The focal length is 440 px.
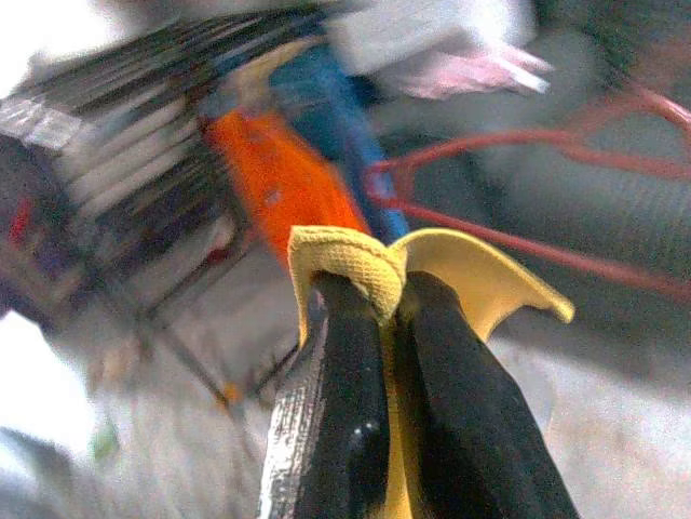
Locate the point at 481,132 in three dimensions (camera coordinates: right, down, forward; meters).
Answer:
(0.284, -0.271, 0.928)

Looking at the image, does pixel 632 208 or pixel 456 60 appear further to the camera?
pixel 456 60

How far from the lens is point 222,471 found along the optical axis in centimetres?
103.1

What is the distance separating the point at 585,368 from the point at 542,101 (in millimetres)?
616

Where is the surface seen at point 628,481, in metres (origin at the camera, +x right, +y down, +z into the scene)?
(0.530, 0.418, 0.816)

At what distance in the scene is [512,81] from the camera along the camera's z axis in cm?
95.5

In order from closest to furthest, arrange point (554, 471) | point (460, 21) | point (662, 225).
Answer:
1. point (554, 471)
2. point (662, 225)
3. point (460, 21)

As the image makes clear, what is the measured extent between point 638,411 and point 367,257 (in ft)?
3.48

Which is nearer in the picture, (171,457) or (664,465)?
(664,465)

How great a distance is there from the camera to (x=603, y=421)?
90.1cm

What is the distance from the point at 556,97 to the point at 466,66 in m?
0.22

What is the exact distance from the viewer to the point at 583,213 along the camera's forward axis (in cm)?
85.0

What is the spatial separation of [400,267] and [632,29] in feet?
4.56

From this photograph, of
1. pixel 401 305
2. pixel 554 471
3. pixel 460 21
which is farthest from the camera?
pixel 460 21

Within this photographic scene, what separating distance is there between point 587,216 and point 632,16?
2.128 feet

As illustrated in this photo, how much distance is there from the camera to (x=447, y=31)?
3.395 feet

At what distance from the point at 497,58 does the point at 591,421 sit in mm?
849

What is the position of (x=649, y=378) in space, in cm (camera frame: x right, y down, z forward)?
(65.4, 25.9, 93.7)

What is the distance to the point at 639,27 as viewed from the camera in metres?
1.09

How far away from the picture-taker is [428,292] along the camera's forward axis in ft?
0.25

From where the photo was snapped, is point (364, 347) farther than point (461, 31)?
No

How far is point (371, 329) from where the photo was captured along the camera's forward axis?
70 millimetres

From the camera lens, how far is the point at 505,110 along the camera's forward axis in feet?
3.11
